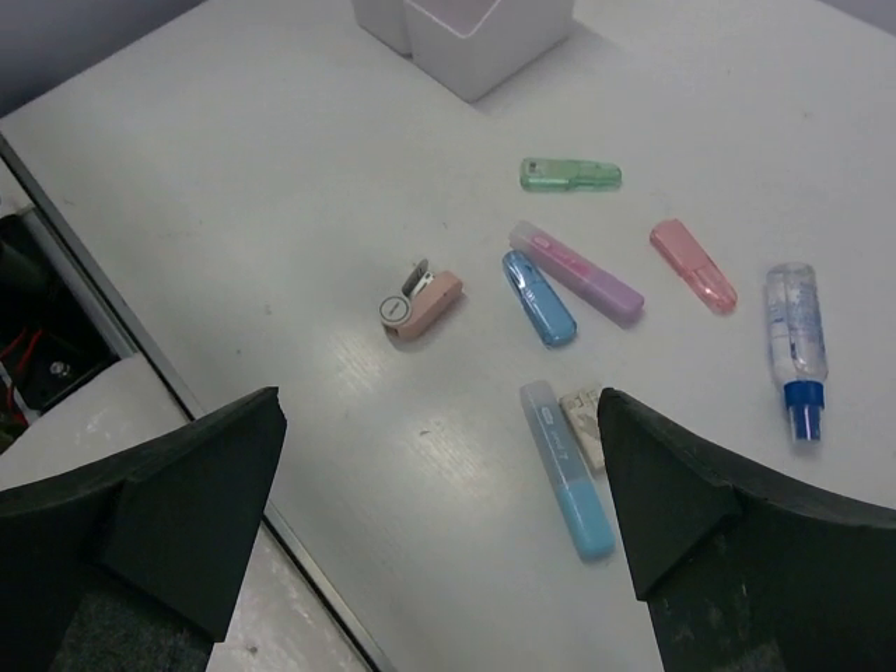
**Question:** For alignment with the orange highlighter at (679, 248), what lateral step should the arm take?
(A) left by 0.175m
(B) right by 0.175m
**Answer:** (B)

**Question:** Are my finger tips less than 0.5m off from the light-blue highlighter at (564, 465)?
(A) No
(B) Yes
**Answer:** (B)

**Question:** gripper pushed 0.5m where it points... still short of the orange highlighter at (679, 248)?
(A) Yes
(B) No
**Answer:** (B)

